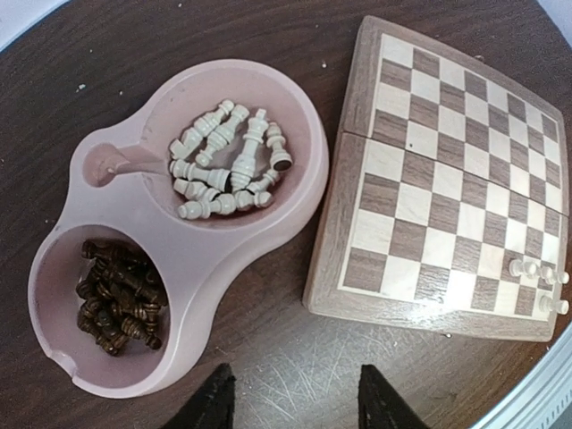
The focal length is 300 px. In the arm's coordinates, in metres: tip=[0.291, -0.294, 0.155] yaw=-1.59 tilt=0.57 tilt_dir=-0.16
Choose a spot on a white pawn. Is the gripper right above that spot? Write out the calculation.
White pawn: at (221, 138)
Where the gripper would land: (281, 313)
Error right in the image ≈ -0.049 m
Error up in the image ≈ 0.135 m
Image right, in the arm's axes = (cos(yaw), sin(yaw)) = (cos(-1.59), sin(-1.59)) = (-0.019, -1.000)
Image up, in the arm's axes = (-sin(yaw), cos(yaw)) = (1.000, -0.019)
Move = error right * image right + error up * image up = -0.049 * (-0.019, -1.000) + 0.135 * (1.000, -0.019) = (0.136, 0.046) m
Target = tip + move = (0.291, -0.294) + (0.136, 0.046) = (0.427, -0.248) m
Distance to move = sqrt(0.136^2 + 0.046^2) = 0.144 m
Lined up (within 0.02 m)? 0.144 >= 0.02, so no
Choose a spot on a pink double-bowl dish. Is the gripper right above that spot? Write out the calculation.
Pink double-bowl dish: at (121, 197)
Where the gripper would land: (281, 313)
Error right in the image ≈ -0.113 m
Error up in the image ≈ 0.083 m
Image right, in the arm's axes = (cos(yaw), sin(yaw)) = (cos(-1.59), sin(-1.59)) = (-0.019, -1.000)
Image up, in the arm's axes = (-sin(yaw), cos(yaw)) = (1.000, -0.019)
Move = error right * image right + error up * image up = -0.113 * (-0.019, -1.000) + 0.083 * (1.000, -0.019) = (0.085, 0.111) m
Target = tip + move = (0.291, -0.294) + (0.085, 0.111) = (0.376, -0.183) m
Distance to move = sqrt(0.085^2 + 0.111^2) = 0.140 m
Lined up (within 0.02 m)? 0.140 >= 0.02, so no
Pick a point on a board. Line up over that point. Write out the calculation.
Board: at (448, 189)
Where the gripper would land: (281, 313)
Error right in the image ≈ 0.141 m
Error up in the image ≈ 0.101 m
Image right, in the arm's axes = (cos(yaw), sin(yaw)) = (cos(-1.59), sin(-1.59)) = (-0.019, -1.000)
Image up, in the arm's axes = (-sin(yaw), cos(yaw)) = (1.000, -0.019)
Move = error right * image right + error up * image up = 0.141 * (-0.019, -1.000) + 0.101 * (1.000, -0.019) = (0.098, -0.143) m
Target = tip + move = (0.291, -0.294) + (0.098, -0.143) = (0.389, -0.437) m
Distance to move = sqrt(0.098^2 + (-0.143)^2) = 0.173 m
Lined up before the move (within 0.02 m)? 0.173 >= 0.02, so no
